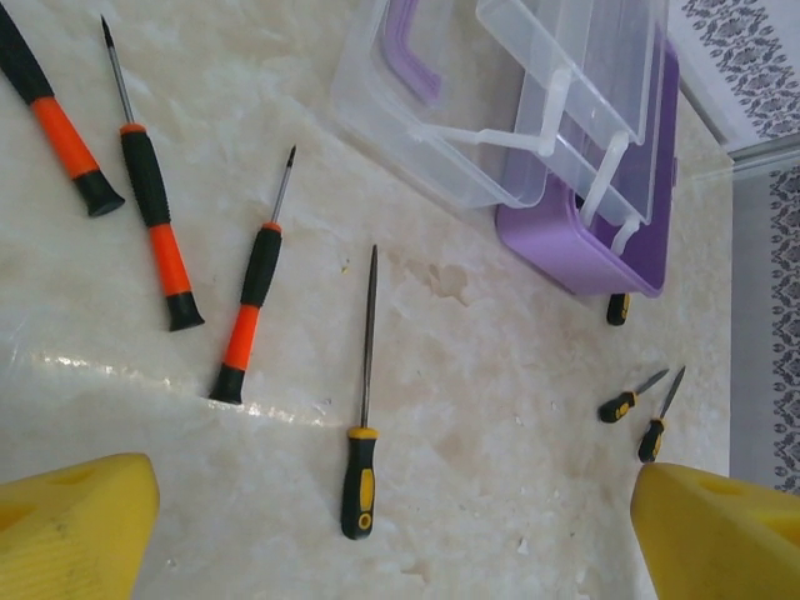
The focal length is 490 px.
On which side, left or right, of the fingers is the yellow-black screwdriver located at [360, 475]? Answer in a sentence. Pretty sure it's left.
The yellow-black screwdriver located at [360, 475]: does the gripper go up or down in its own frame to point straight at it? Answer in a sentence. Go down.
